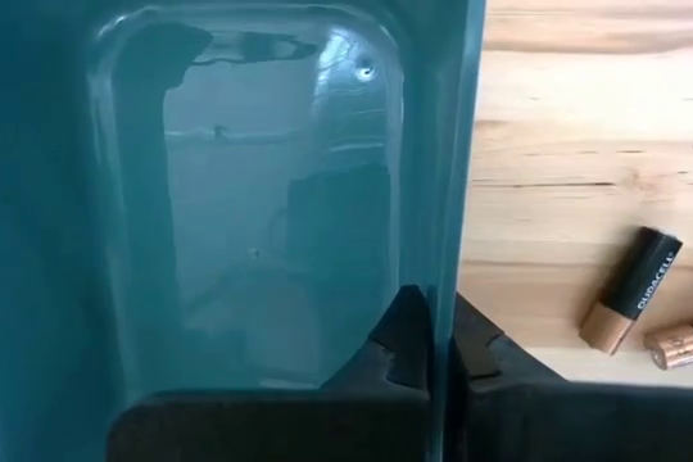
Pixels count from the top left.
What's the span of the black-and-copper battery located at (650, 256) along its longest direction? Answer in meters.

0.047 meters

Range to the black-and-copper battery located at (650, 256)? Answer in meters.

0.146 meters

